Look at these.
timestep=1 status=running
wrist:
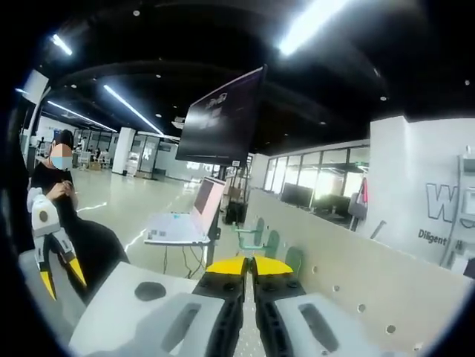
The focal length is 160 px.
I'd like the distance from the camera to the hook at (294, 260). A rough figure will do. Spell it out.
thirteen centimetres
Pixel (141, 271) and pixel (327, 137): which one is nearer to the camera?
pixel (141, 271)
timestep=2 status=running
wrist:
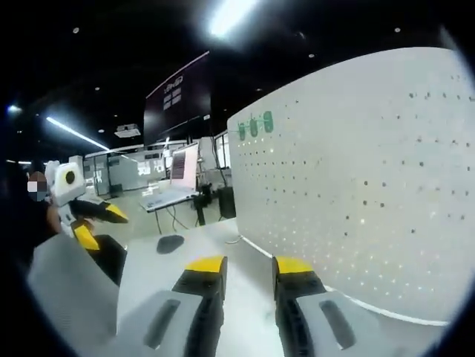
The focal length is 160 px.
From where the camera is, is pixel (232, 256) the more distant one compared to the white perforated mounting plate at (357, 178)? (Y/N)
Y
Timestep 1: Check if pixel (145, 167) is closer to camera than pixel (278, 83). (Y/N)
N
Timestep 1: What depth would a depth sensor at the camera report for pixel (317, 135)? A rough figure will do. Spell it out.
three hundred sixty-five centimetres
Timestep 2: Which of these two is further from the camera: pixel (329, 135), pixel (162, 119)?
pixel (162, 119)
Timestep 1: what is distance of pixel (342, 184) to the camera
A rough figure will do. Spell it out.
three hundred forty-two centimetres
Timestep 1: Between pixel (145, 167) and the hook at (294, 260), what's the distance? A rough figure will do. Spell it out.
six hundred thirty-nine centimetres
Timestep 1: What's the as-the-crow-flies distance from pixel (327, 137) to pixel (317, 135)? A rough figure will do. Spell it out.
twenty-nine centimetres
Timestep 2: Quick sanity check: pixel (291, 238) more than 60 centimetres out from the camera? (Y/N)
N
